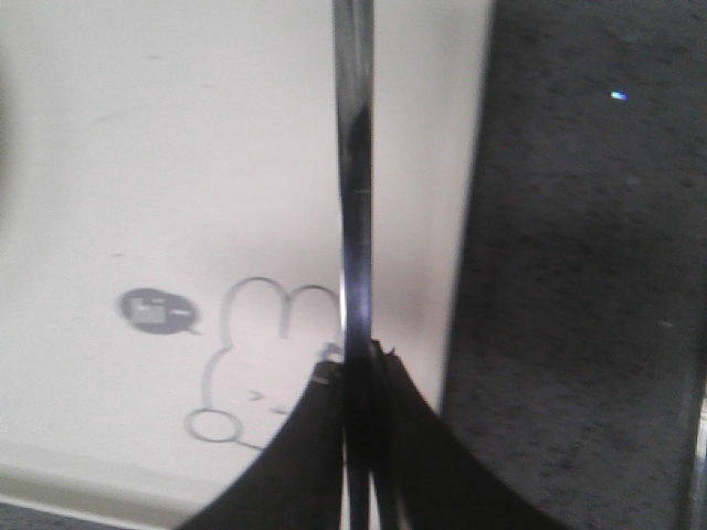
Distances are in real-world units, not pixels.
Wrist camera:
The vector from the spot at pixel (x=579, y=103) to the spot at pixel (x=97, y=171) has a length of 7.4 inches.
From the lens, the spot at pixel (x=97, y=171) is about 8.5 inches away.
In camera coordinates, the spot at pixel (x=579, y=103) has a depth of 8.1 inches.
The range from the camera to the spot at pixel (x=468, y=370) is 8.5 inches.
